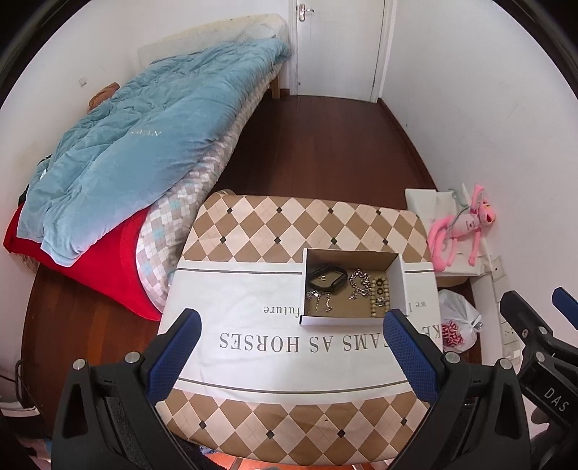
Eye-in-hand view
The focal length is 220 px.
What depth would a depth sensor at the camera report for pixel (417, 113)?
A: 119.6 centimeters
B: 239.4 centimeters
A
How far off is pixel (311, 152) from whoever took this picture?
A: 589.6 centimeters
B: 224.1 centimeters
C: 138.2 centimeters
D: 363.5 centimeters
C
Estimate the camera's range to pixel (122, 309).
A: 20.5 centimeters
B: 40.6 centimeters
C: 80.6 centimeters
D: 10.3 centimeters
C
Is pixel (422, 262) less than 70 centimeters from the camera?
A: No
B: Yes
B
